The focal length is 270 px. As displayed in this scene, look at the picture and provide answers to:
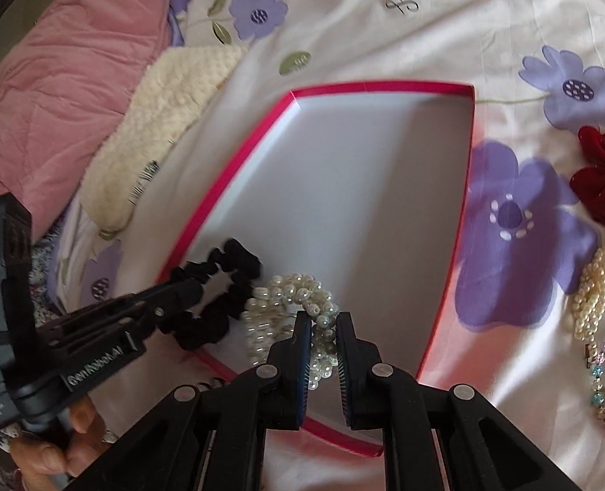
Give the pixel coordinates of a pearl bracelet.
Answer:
[288,304]

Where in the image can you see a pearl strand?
(596,291)

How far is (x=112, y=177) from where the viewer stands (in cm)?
34.5

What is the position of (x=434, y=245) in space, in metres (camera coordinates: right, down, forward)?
(0.083, 0.000, 0.155)

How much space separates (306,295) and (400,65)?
291 millimetres

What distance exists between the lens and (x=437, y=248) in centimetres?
15.3

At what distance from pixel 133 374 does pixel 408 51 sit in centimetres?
46.3

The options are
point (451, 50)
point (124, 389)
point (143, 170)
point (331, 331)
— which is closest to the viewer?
point (331, 331)

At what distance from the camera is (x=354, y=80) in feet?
0.888

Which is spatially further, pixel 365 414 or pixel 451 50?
pixel 451 50

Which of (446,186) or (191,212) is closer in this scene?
(446,186)

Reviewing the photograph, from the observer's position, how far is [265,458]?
107mm

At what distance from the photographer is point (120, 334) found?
10.1 cm

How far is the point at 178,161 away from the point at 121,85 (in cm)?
32.7

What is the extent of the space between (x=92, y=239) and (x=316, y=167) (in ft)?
1.461

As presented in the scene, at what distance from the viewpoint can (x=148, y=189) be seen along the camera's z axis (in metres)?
0.376

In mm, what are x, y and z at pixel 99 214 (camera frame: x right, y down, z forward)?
(-330, -52, 341)

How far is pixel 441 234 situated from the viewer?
0.513ft

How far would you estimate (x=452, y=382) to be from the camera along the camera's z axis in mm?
113
